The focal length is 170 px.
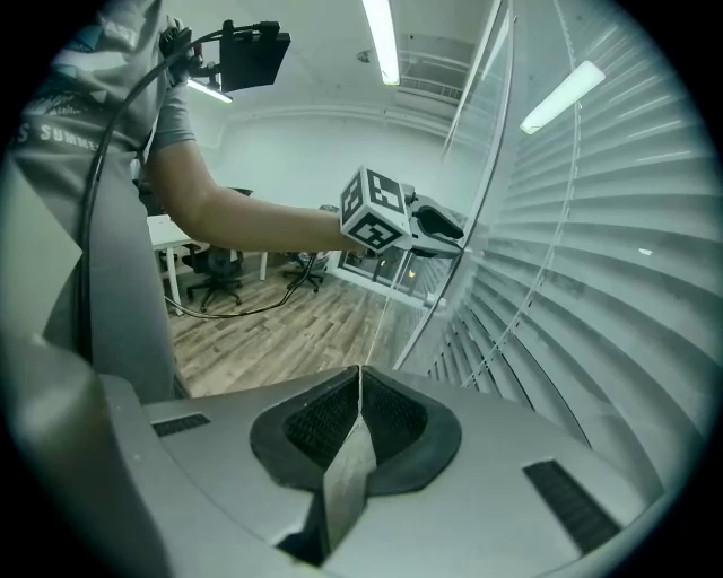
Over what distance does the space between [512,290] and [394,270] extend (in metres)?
3.29

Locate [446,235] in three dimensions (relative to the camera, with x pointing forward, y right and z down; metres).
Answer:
(0.291, 0.161, -0.093)

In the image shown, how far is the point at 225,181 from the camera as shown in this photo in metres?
3.31

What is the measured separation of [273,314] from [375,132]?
10.797 feet

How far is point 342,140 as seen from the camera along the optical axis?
254.0 centimetres

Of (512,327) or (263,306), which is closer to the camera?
(512,327)

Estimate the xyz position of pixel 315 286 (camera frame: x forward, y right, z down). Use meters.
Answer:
(2.653, -0.703, 0.012)

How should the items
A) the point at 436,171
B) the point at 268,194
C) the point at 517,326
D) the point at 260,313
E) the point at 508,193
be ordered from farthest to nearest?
the point at 268,194, the point at 436,171, the point at 260,313, the point at 508,193, the point at 517,326

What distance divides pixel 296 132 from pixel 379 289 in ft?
11.99

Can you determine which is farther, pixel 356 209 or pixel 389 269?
pixel 389 269

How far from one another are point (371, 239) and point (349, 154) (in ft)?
10.85

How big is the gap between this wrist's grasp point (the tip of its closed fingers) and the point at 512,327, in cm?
17.3

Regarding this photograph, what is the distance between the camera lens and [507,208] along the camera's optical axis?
8.24 inches

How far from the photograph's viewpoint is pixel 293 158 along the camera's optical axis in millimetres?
2832

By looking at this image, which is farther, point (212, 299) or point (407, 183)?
point (407, 183)

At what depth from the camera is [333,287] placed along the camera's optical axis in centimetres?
297.9

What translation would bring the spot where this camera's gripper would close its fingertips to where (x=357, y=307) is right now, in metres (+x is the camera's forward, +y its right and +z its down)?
(2.506, -0.033, 0.290)

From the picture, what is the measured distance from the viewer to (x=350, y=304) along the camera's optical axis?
262.3cm

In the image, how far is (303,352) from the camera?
4.967 feet

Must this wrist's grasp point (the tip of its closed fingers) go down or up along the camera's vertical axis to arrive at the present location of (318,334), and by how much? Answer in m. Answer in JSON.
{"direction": "down", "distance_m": 0.488}

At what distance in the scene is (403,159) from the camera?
7.970 feet

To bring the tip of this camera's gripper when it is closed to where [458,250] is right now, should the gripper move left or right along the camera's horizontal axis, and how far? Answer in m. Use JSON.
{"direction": "right", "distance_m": 0.168}

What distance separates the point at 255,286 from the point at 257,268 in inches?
25.35

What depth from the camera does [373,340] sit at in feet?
6.60

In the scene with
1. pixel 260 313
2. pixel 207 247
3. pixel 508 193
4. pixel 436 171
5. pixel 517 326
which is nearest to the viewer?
pixel 517 326

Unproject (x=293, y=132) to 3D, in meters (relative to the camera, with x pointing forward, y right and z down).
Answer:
(2.646, -1.360, -3.111)

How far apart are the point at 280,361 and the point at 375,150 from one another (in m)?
3.34
